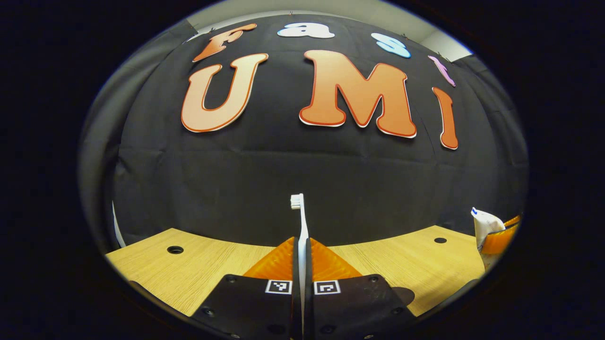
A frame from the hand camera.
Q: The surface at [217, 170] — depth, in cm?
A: 38.9 cm
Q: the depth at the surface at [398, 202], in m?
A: 0.411 m
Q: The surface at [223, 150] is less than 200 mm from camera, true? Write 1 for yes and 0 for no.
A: 0
